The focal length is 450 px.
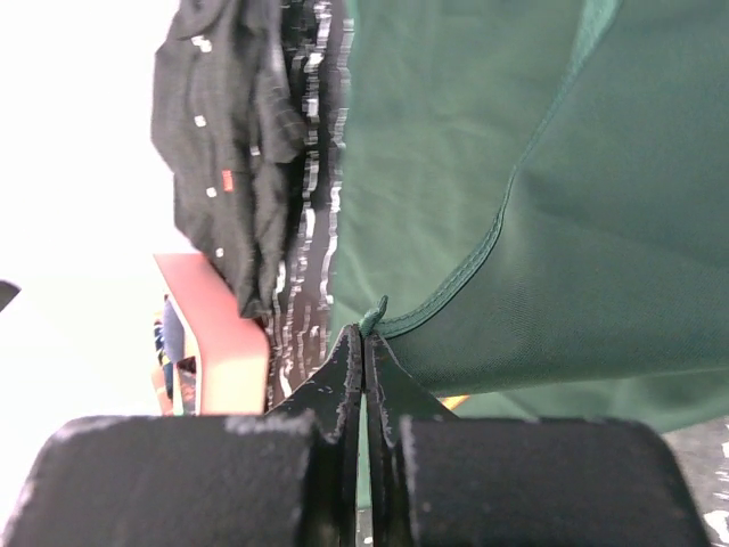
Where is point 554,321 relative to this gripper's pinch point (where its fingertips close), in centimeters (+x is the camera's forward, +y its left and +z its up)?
(0.9, -6.8, 0.4)

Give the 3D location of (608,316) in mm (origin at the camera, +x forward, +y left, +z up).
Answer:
(155, -84, -13)

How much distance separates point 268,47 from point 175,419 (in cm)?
45.2

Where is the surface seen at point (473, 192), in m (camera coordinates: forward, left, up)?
(0.248, -0.058, 0.048)

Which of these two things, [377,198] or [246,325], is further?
[246,325]

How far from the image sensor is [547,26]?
204 mm

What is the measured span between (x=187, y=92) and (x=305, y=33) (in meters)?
0.19

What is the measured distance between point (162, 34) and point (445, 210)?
0.57 m

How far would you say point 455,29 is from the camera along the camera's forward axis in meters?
0.25

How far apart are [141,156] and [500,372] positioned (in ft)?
2.17

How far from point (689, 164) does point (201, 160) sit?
1.635 ft

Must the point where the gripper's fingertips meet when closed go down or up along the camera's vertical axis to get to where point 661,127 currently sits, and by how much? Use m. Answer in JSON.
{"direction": "up", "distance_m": 0.074}

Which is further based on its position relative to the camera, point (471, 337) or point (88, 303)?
point (88, 303)

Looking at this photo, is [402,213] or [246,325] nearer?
[402,213]

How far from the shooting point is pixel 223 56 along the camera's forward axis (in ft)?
1.32

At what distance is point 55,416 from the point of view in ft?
2.31

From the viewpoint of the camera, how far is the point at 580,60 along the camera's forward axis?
185 mm

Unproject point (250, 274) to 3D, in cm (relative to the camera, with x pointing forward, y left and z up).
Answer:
(48.9, 13.0, 0.5)

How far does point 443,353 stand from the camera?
15.2 cm

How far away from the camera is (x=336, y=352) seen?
11.7cm

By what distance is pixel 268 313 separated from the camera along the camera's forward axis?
1.675ft

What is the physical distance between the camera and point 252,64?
0.41 metres

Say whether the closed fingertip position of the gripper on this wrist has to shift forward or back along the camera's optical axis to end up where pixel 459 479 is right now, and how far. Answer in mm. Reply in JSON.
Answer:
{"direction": "back", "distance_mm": 116}

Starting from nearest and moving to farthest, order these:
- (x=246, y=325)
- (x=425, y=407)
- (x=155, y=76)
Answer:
(x=425, y=407), (x=246, y=325), (x=155, y=76)

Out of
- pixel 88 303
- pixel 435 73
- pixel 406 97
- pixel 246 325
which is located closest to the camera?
pixel 435 73

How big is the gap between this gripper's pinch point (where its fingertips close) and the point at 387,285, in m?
0.17
